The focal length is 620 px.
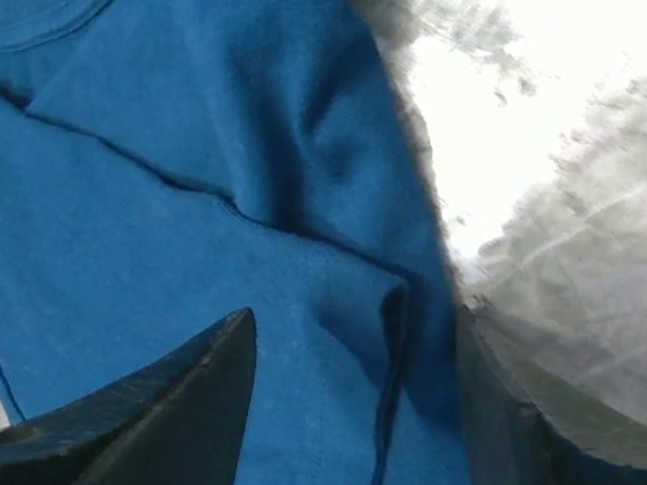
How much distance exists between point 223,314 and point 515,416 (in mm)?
115

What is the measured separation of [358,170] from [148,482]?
0.084m

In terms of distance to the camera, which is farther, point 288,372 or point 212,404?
point 288,372

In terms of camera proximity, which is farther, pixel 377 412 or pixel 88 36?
pixel 88 36

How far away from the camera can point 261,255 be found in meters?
0.168

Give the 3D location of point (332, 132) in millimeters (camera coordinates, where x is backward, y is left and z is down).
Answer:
(-144, -2, -25)

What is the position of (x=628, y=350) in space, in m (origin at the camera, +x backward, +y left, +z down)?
(-0.124, -0.064, 0.023)

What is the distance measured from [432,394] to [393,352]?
0.048 feet

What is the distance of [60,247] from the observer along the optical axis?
234mm

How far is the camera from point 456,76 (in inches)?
5.22

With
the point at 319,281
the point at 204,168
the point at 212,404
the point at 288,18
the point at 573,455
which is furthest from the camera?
the point at 204,168

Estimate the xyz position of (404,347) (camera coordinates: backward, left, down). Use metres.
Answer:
(-0.152, -0.020, 0.026)

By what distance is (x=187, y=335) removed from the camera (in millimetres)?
201

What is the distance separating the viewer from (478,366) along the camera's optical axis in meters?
0.120

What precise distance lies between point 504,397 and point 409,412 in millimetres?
65

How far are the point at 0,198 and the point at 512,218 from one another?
20.1 cm

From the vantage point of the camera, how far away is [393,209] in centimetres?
14.3

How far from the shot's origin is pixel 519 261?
0.135 metres

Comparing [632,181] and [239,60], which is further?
[239,60]

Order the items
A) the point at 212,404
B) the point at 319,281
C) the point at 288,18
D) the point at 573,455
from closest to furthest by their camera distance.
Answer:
the point at 573,455
the point at 212,404
the point at 288,18
the point at 319,281

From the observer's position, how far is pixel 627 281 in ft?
0.396

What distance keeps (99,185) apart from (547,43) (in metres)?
0.151

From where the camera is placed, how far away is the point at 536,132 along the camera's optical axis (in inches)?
4.91
